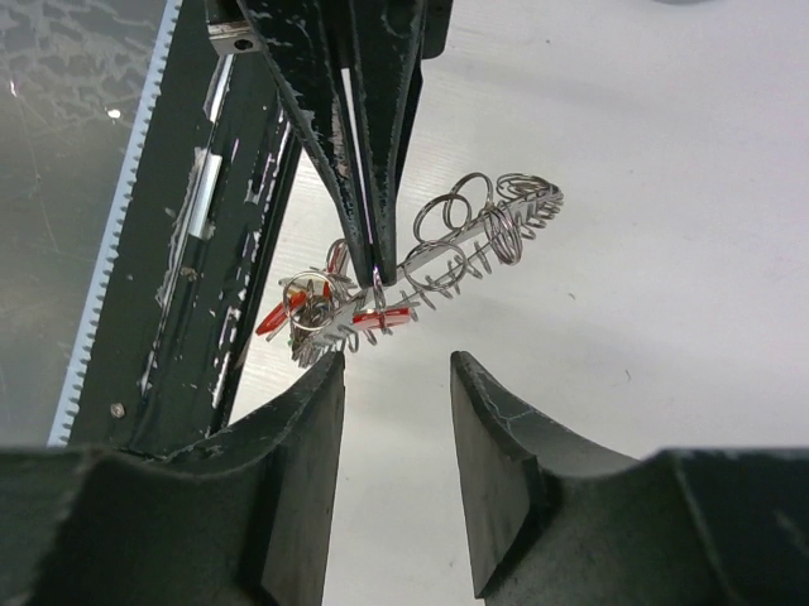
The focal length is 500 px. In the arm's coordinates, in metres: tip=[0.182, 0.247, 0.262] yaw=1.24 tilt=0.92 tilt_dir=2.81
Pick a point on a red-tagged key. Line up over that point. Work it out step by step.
Red-tagged key: pixel (360, 321)
Going straight down, the gripper lands at: (400, 336)
Error right in the picture ≈ -0.015 m
Error up in the picture ≈ 0.012 m
Picture right, in the arm's axes = (cos(yaw), sin(yaw)) = (cos(1.24), sin(1.24)) = (0.325, 0.946)
Picture up, in the arm's axes = (-sin(yaw), cos(yaw)) = (-0.946, 0.325)
Move = error right × picture right + error up × picture up = -0.015 × (0.325, 0.946) + 0.012 × (-0.946, 0.325) = (-0.016, -0.010) m
New position = tip + move = (0.182, 0.247) + (-0.016, -0.010) = (0.166, 0.237) m
Length of the move = √((-0.016)² + (-0.010)²) = 0.019 m
Lined up already (within 0.02 m)? 0.019 < 0.02, so yes
